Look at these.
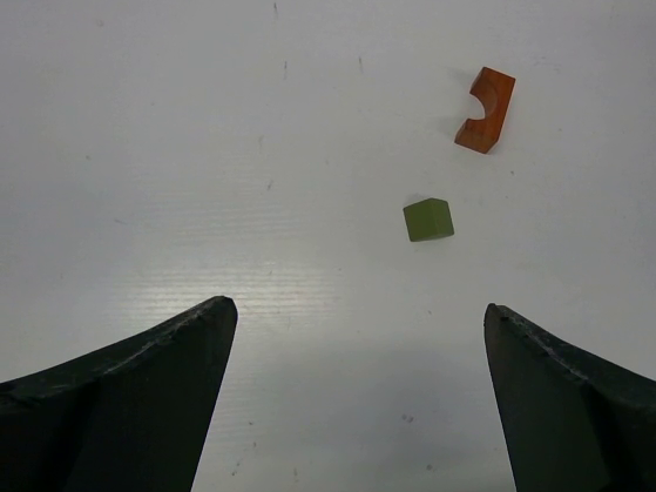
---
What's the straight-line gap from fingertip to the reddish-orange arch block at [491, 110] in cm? 29.4
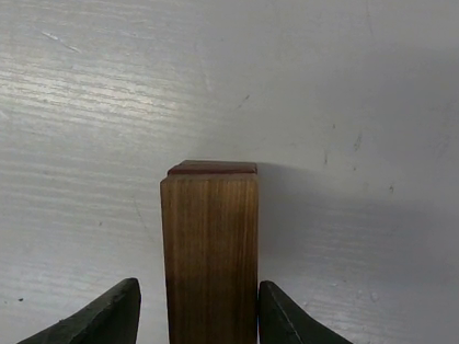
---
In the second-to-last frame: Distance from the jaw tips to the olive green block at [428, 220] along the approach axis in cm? 17.6
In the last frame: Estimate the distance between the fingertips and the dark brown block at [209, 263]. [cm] 1.5
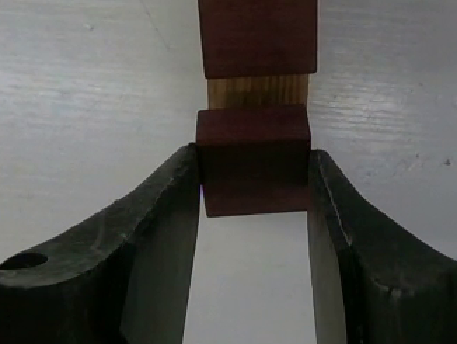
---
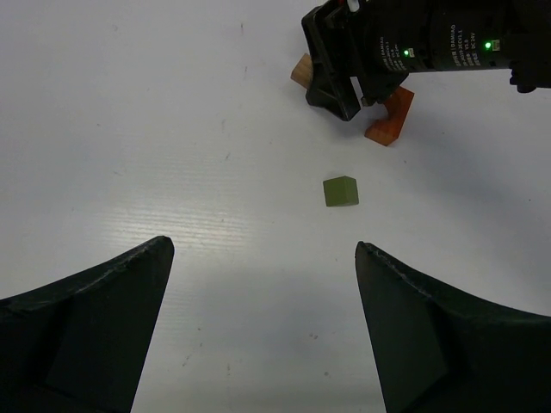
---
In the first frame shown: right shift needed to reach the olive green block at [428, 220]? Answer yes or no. Yes.
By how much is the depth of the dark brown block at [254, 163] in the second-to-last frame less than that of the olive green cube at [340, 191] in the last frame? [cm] 22.0
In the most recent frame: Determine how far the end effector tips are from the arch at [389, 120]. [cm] 28.0
